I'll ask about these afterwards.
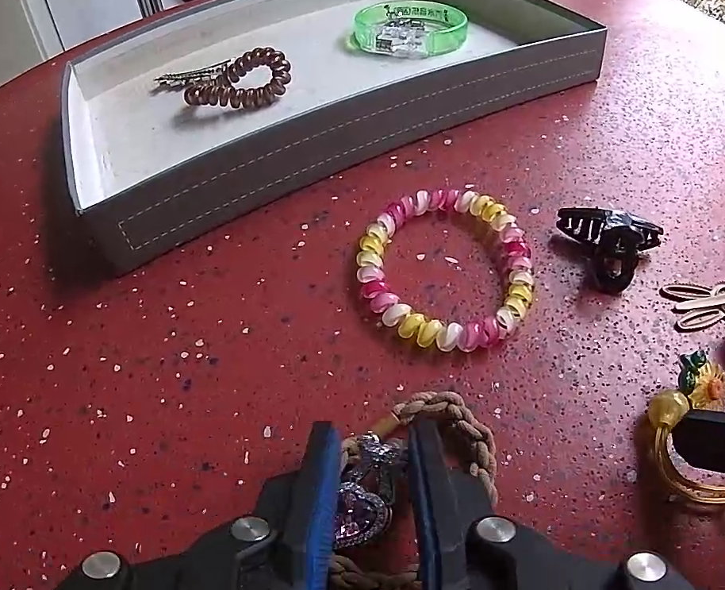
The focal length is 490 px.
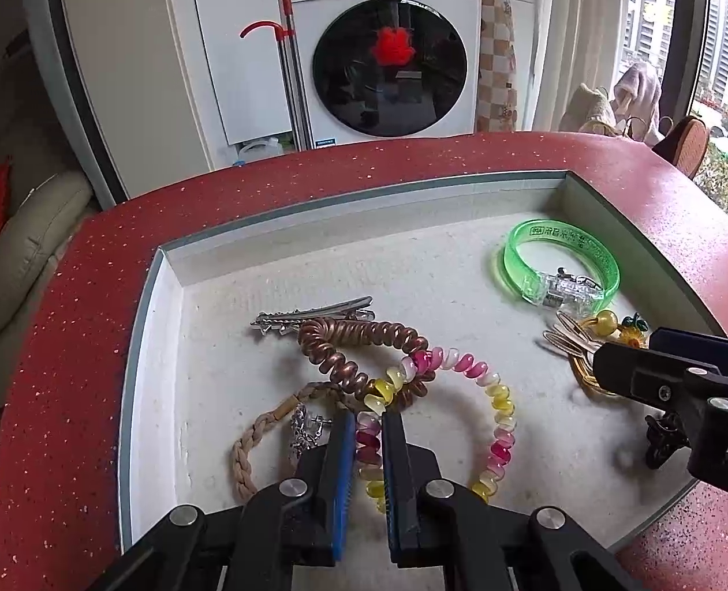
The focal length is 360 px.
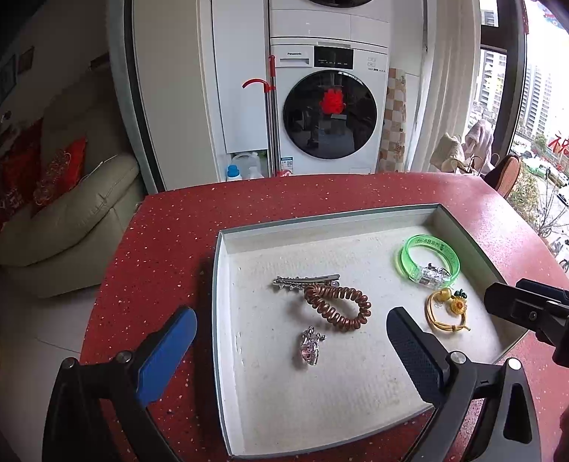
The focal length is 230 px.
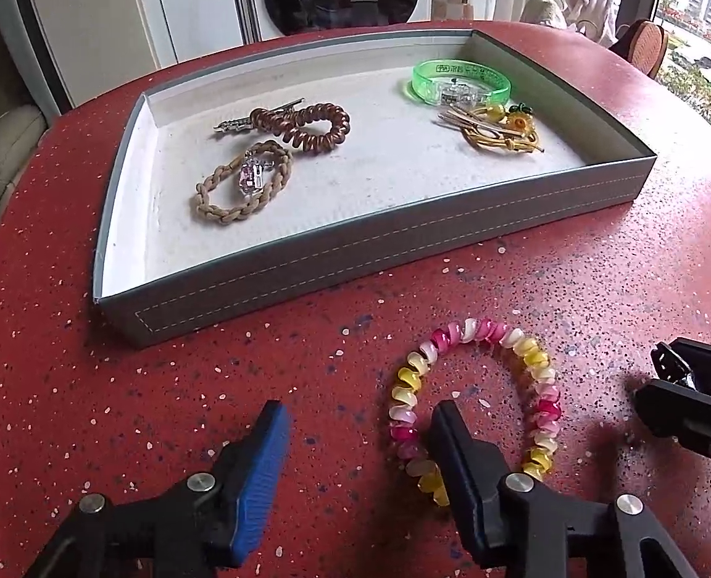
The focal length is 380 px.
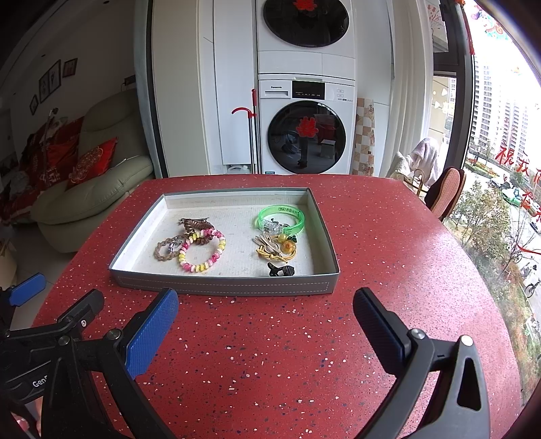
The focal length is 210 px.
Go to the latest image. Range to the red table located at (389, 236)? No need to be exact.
Somewhere near 310 mm.

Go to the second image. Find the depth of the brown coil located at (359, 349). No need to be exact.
The brown coil located at (359, 349) sits about 169 mm away.

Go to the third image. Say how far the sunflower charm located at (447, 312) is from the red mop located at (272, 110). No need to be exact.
They're about 924 mm apart.

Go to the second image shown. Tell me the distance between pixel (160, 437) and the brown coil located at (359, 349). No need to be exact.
About 105 mm, straight-line.

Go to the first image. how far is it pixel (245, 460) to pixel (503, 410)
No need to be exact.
Looks like 78 mm.

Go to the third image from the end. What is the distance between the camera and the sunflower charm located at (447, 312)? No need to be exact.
178 mm from the camera.

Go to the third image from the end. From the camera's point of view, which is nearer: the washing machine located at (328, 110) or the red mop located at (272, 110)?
I'd say the red mop.

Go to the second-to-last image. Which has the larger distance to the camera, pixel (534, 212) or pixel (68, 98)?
Pixel (68, 98) is further away.

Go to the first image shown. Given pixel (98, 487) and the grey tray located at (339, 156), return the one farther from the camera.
The grey tray located at (339, 156), by depth.

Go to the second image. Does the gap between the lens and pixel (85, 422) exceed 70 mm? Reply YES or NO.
YES.

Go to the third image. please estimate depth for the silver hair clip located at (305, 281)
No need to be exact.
Maybe 214 mm.

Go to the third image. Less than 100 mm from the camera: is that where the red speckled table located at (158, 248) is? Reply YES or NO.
NO.

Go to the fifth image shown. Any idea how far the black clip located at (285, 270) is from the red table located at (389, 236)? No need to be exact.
Somewhere around 204 mm.

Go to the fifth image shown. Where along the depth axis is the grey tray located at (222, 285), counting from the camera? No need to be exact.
218 mm or so.

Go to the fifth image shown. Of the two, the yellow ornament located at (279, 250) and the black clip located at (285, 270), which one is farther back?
Probably the yellow ornament.

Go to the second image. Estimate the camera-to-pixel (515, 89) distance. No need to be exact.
About 1103 mm from the camera.

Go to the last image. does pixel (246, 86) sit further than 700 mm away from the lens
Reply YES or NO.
YES.

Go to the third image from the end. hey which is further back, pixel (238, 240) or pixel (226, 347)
The more distant is pixel (238, 240).

